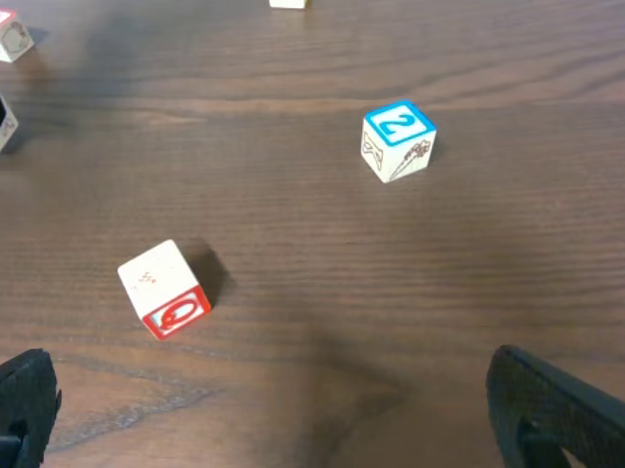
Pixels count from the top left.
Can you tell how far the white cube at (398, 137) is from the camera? 23.7cm.
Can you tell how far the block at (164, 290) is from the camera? 20.4cm.
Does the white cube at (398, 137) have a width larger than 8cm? No.
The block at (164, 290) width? 3.0cm.
